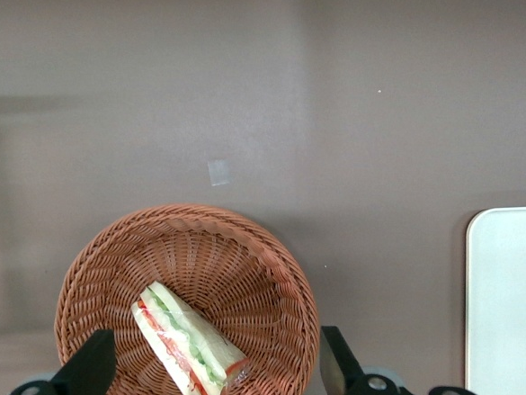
When the gripper slides sideways to push the sandwich, which side of the gripper trails, right or left, from the camera's view?
Answer: right
Sweeping right in the camera image, does the gripper travel toward or away from the sandwich?
Answer: away from
